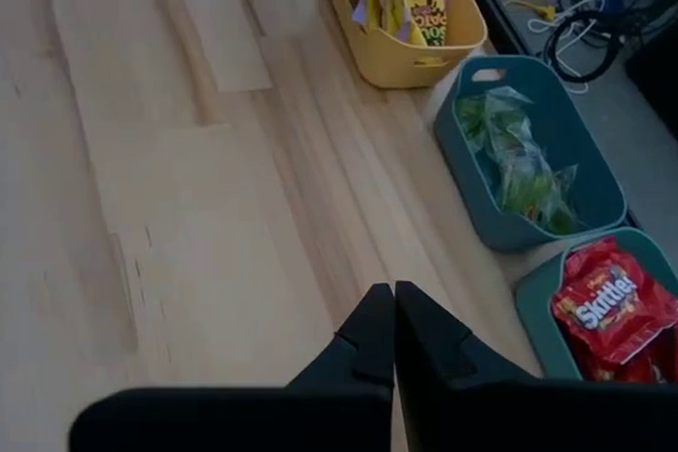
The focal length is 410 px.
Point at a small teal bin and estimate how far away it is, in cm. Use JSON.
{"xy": [507, 231], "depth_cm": 28.6}
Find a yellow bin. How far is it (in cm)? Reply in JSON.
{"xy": [398, 64], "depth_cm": 32.9}
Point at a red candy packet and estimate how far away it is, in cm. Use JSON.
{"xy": [613, 306], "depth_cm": 26.4}
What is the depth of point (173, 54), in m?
0.304
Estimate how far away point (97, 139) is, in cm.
26.2
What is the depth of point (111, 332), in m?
0.223
